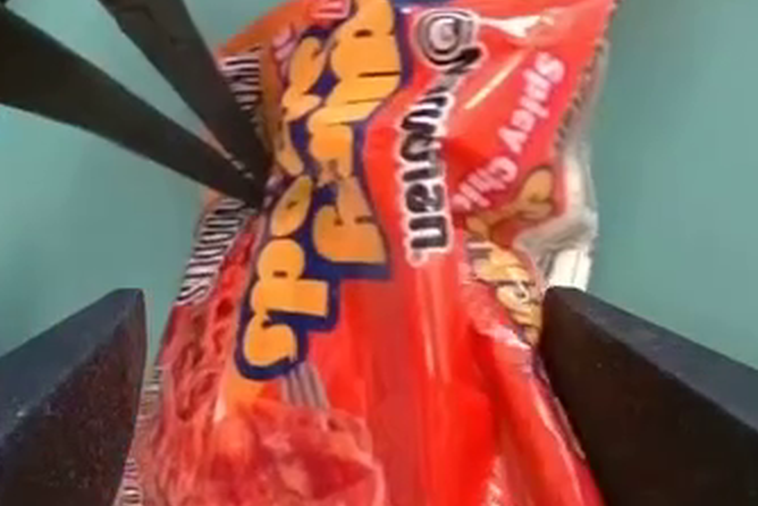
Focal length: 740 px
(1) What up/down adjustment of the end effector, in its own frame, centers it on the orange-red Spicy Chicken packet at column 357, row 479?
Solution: Down: 0.017 m.
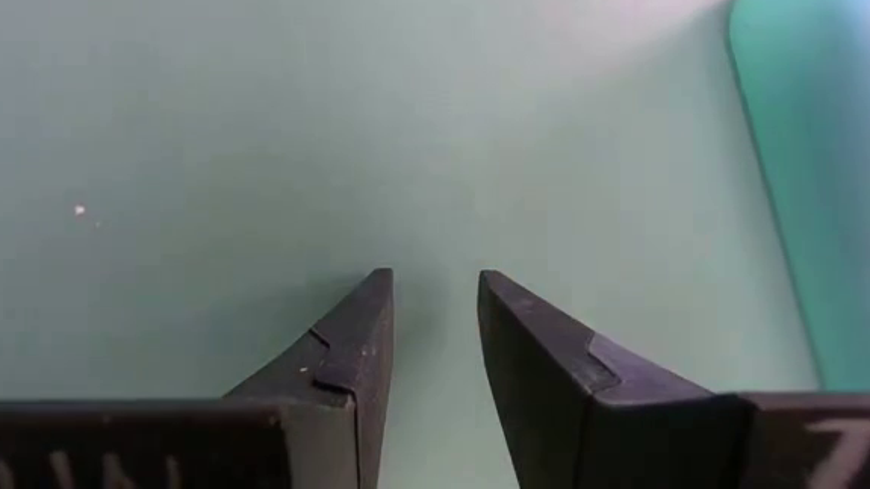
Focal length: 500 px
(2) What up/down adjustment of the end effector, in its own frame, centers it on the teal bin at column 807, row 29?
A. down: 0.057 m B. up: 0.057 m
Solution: B.
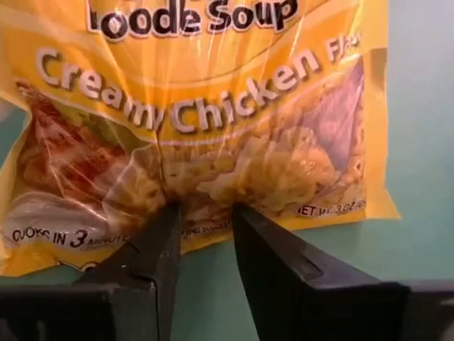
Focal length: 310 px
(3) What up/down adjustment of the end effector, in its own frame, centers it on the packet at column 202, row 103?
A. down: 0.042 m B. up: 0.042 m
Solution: B.
